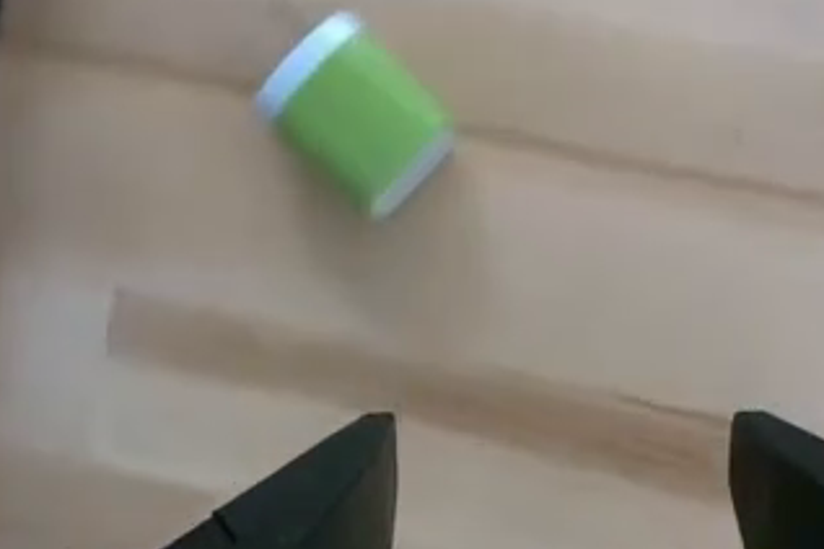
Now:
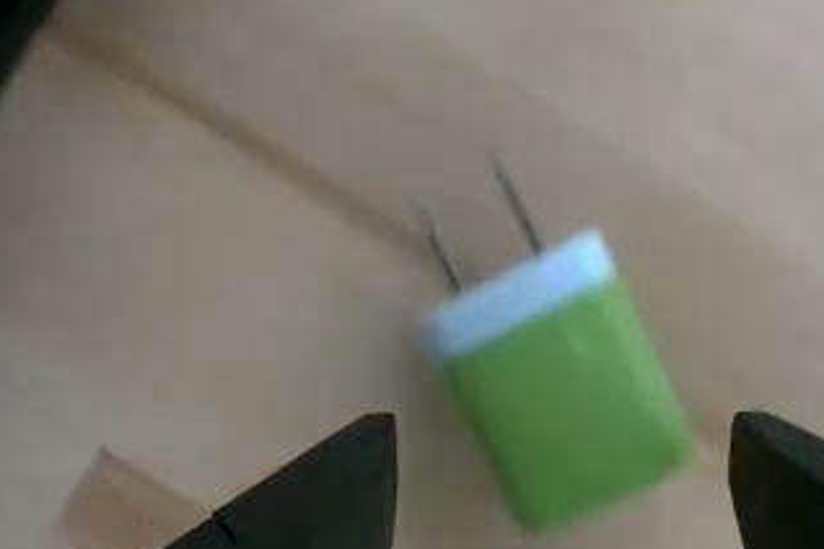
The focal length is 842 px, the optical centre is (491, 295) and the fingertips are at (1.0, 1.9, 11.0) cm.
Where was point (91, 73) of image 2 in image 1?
[34, 57]
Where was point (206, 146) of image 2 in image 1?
[118, 77]
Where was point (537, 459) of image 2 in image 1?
[353, 160]
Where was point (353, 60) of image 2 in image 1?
out of view
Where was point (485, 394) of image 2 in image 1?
[304, 129]
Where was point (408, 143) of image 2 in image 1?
[238, 27]
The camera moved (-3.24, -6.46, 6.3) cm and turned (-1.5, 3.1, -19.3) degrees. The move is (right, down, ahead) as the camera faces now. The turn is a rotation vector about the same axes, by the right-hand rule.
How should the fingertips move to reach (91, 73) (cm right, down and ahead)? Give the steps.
Match in image 1: (34, 57)
Lens distortion: small
With the camera's turn undone = (34, 57) rotated by (1.5, -3.1, 19.3) degrees = (83, -125)
Parallax in y = -125 − 73 = -198 px
Pixels from centre = -125 − 295 = -420 px
Depth = (focal length × move down − pixels from centre × move ahead) / parallax = (842 × (-6.46) − (-420) × 6.3) / (-198) = (-5439.32 − (-2646)) / (-198) = -2793.32 / (-198) = 14.1 cm
Right of the camera = (x − centre x) × depth / focal length = (91 − 491) × 14.1 / 842 = -6.7 cm
Down from the camera = (y − centre y) × depth / focal length = (73 − 295) × 14.1 / 842 = -3.7 cm
Offset = (right, down, depth) − fingertips = (-6.7, -3.7, 14.1) − (1.0, 1.9, 11.0) = (-7.7, -5.6, 3.1) cm
Is that point where the fingertips would close? no
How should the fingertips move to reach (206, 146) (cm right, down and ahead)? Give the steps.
Match in image 1: (118, 77)
Lens distortion: small
With the camera's turn undone = (118, 77) rotated by (1.5, -3.1, 19.3) degrees = (160, -74)
Parallax in y = -74 − 146 = -220 px
Pixels from centre = -74 − 295 = -369 px
Depth = (focal length × move down − pixels from centre × move ahead) / parallax = (842 × (-6.46) − (-369) × 6.3) / (-220) = (-5439.32 − (-2324.7)) / (-220) = -3114.62 / (-220) = 14.2 cm
Right of the camera = (x − centre x) × depth / focal length = (206 − 491) × 14.2 / 842 = -4.8 cm
Down from the camera = (y − centre y) × depth / focal length = (146 − 295) × 14.2 / 842 = -2.5 cm
Offset = (right, down, depth) − fingertips = (-4.8, -2.5, 14.2) − (1.0, 1.9, 11.0) = (-5.8, -4.4, 3.2) cm
Is that point where the fingertips would close? no
